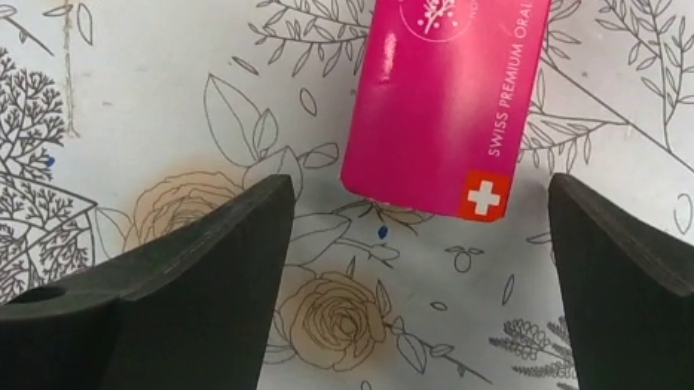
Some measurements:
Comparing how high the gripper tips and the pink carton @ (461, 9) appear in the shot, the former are lower.
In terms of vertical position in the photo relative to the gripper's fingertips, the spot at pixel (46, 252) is further down.
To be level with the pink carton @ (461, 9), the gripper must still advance 1.0 centimeters.
